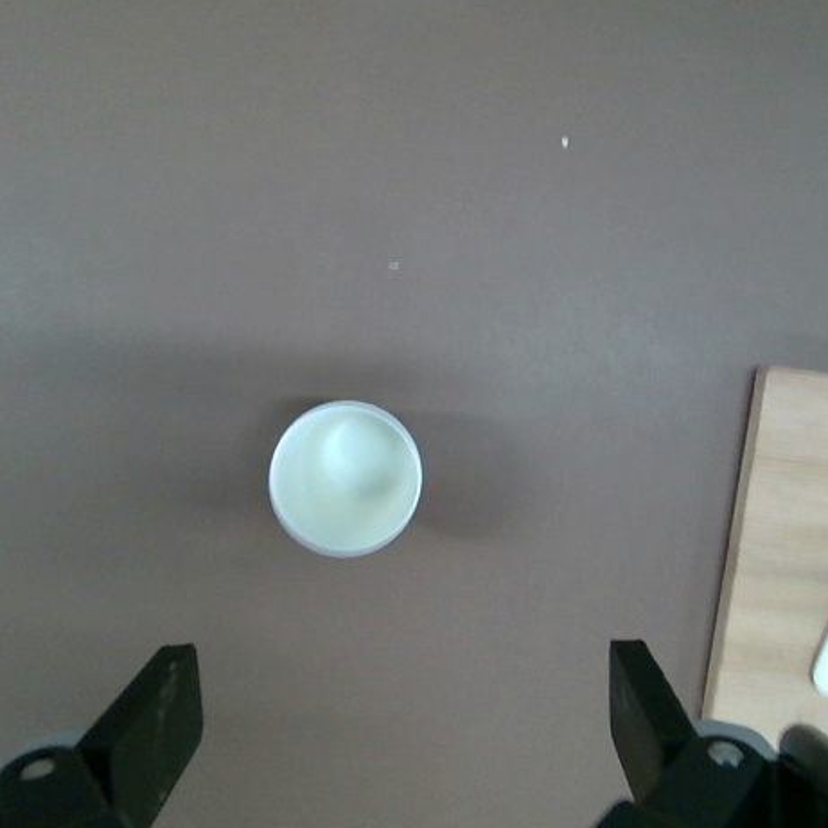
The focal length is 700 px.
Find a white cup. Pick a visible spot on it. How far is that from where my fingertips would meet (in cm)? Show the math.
Where the fingertips would meet: at (403, 652), depth: about 16.4 cm
White cup: at (347, 460), depth: about 38.4 cm
Forward = object depth - fingertip depth = 38.4 - 16.4 = 22.0 cm
Right of the fingertips: about -4.6 cm
Down from the fingertips: about -2.6 cm
Straight-line distance = sqrt(forward^2 + right^2 + down^2) = sqrt(22.0^2 + (-4.6)^2 + (-2.6)^2) = 22.6 cm
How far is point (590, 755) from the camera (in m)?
0.432
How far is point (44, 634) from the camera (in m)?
0.432
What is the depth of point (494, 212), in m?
0.417
